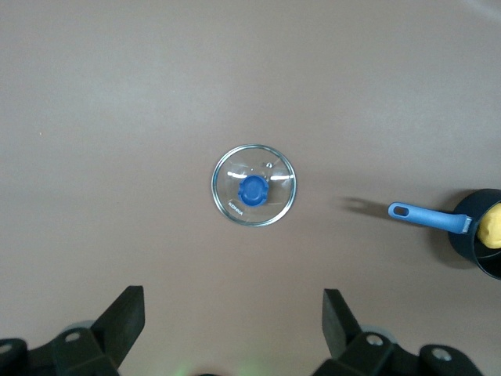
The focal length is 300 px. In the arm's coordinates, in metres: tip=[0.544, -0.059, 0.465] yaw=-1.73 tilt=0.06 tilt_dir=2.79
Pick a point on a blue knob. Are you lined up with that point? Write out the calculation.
Blue knob: at (253, 191)
Going straight down, the gripper lands at: (250, 192)
Error right in the picture ≈ 0.006 m
Error up in the picture ≈ 0.003 m
Picture right, in the arm's axes = (cos(yaw), sin(yaw)) = (cos(-1.73), sin(-1.73)) = (-0.159, -0.987)
Picture up, in the arm's axes = (-sin(yaw), cos(yaw)) = (0.987, -0.159)
Move = error right * picture right + error up * picture up = 0.006 * (-0.159, -0.987) + 0.003 * (0.987, -0.159) = (0.002, -0.006) m
Goal = tip + move = (0.544, -0.059) + (0.002, -0.006) = (0.546, -0.065) m
Distance to move = sqrt(0.002^2 + (-0.006)^2) = 0.006 m
Lined up (within 0.02 m)? 0.006 < 0.02, so yes
